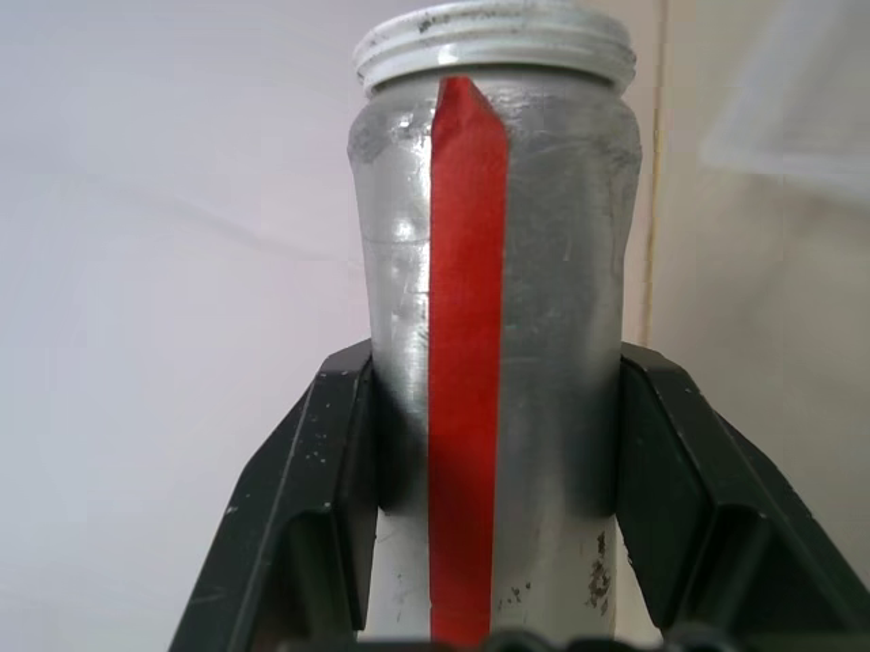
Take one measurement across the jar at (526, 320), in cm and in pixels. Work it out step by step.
Actual size ~ 3.6 cm
Edges: (371, 325), (620, 318)
Size in pixels = sqrt((620 - 371)**2 + (325 - 318)**2) = 249 px
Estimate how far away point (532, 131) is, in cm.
6.6
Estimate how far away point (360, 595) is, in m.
0.067
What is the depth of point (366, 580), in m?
0.070
